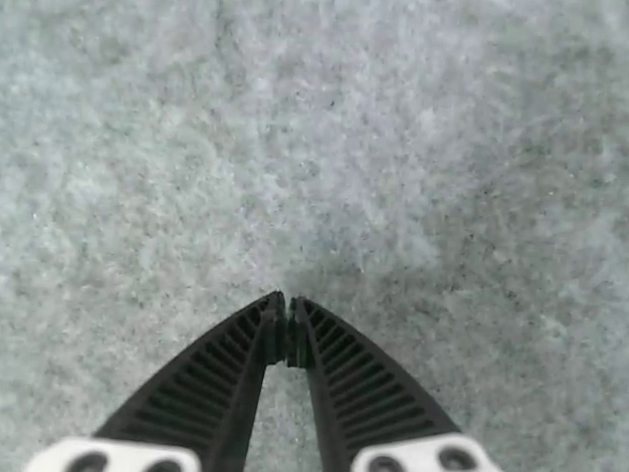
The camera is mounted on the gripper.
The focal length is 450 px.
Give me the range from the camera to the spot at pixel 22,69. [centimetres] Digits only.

14.6

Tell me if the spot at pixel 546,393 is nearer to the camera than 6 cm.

no

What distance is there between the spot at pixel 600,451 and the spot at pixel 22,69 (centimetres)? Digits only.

21.5

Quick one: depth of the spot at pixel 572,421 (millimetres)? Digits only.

134

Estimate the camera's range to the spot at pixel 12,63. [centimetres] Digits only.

14.6

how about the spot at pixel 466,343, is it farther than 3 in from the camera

yes

